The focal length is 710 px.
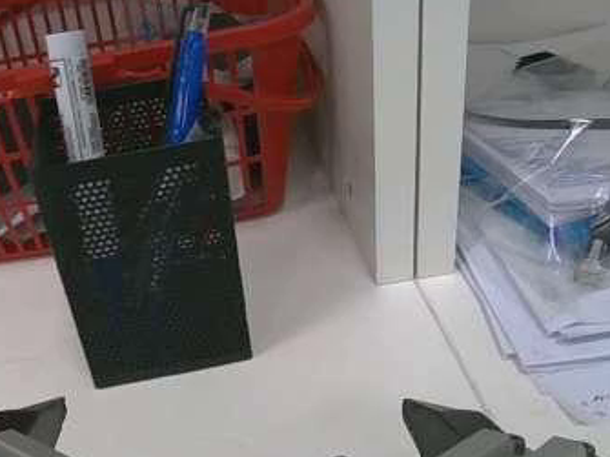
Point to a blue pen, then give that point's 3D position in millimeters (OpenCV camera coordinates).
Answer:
(186, 66), at (-49, -67, 292)

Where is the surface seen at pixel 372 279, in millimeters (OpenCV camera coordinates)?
(32, 26, 361)

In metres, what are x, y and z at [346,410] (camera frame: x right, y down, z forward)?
(0.016, 0.074, 0.290)

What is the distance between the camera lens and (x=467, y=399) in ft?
0.961

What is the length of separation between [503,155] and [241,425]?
0.602 feet

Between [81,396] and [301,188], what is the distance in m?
0.193

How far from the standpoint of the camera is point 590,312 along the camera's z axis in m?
0.311

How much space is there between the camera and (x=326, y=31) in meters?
0.372

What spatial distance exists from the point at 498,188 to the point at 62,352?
0.743 ft

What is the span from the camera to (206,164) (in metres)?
0.261

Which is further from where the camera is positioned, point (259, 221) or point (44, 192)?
point (259, 221)

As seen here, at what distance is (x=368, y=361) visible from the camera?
31.3 cm

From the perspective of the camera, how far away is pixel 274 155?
388 mm

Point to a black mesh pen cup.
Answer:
[148,255]

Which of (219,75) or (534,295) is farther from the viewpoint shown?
(219,75)

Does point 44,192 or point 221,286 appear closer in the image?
point 44,192

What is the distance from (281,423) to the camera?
286 mm

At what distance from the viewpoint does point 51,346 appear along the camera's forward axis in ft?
1.084

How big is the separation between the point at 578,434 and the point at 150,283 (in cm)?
17.1
